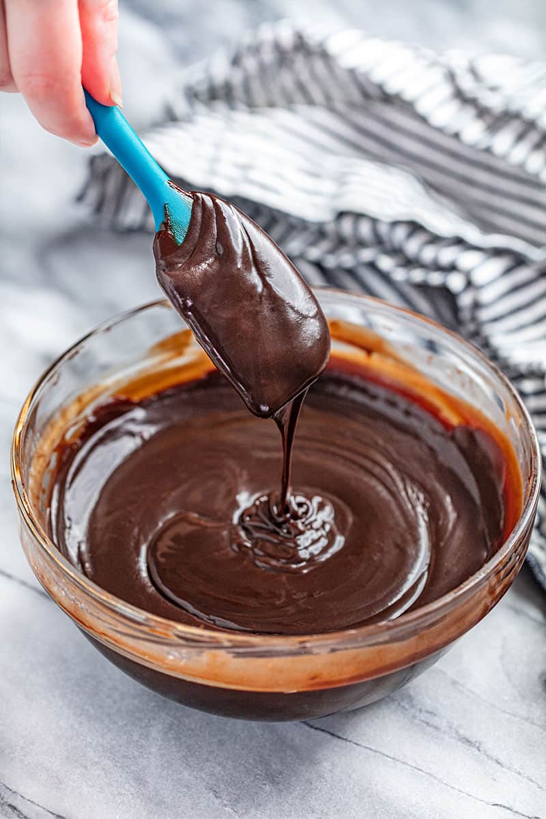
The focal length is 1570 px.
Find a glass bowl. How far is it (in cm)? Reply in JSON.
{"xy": [262, 656], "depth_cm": 50.9}
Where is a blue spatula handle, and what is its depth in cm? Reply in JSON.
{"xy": [142, 168], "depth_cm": 56.1}
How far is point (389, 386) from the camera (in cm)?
67.9
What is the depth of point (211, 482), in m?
0.631
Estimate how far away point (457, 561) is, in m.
0.593
